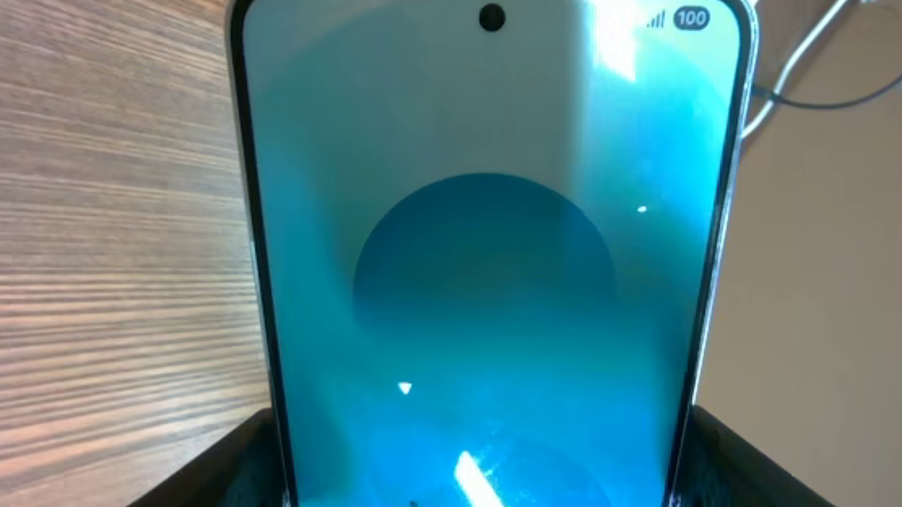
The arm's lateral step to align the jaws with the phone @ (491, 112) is 2 mm to the right.
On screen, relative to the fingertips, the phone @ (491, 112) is higher.
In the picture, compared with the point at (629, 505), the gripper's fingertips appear higher.
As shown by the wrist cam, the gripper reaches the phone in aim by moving up.
